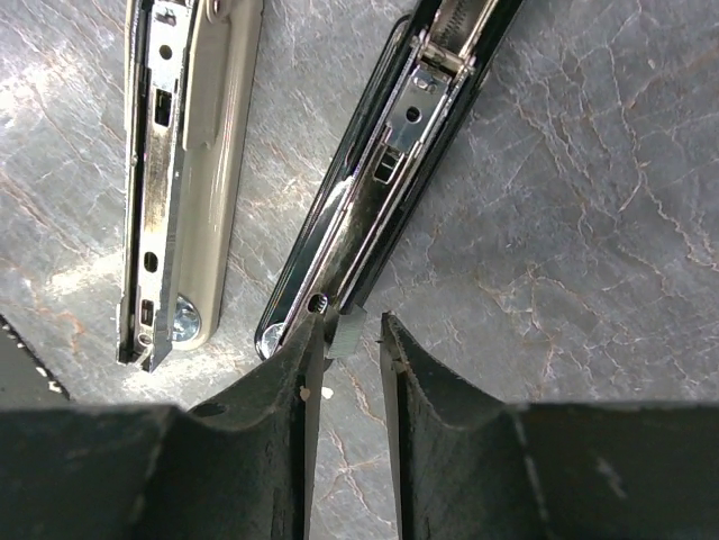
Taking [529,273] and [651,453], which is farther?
[529,273]

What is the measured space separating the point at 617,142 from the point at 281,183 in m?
0.114

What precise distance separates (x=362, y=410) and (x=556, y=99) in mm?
157

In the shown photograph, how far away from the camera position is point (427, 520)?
7.2 centimetres

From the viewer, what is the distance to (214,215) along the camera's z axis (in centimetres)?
16.7

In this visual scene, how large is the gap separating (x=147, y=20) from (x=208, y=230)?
7.3 cm

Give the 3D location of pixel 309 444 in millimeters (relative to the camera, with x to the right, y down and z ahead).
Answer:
(-12, 43, 109)

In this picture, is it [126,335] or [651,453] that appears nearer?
[651,453]

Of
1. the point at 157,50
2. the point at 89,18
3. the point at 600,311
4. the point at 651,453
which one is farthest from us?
the point at 600,311

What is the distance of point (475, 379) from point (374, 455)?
7.4 cm

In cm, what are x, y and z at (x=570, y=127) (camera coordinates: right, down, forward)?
(6.7, -4.5, 13.8)

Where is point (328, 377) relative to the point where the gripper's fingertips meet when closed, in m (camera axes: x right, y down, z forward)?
(-0.011, 0.032, 0.059)

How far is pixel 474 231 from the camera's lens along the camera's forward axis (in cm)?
16.0

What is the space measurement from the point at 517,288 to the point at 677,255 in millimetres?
55

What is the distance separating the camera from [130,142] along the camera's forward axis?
0.135 m

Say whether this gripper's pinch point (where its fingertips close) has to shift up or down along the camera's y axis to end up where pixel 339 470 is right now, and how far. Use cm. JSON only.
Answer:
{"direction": "down", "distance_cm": 9.2}

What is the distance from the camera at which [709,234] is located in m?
0.147

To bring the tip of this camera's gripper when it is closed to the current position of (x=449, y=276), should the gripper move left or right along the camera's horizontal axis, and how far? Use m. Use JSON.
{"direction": "right", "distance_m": 0.038}

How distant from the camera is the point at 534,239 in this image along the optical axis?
0.518ft

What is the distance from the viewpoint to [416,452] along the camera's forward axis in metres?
0.072

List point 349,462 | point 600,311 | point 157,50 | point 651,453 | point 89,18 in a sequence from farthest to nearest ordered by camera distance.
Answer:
point 349,462
point 600,311
point 89,18
point 157,50
point 651,453

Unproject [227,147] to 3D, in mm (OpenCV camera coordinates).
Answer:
(-45, -43, 152)

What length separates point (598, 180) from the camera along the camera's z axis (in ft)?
0.474

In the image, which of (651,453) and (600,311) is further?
(600,311)

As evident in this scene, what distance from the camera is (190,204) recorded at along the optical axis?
0.155m

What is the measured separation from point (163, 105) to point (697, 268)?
186 millimetres

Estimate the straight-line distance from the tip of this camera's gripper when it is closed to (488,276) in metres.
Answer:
0.058
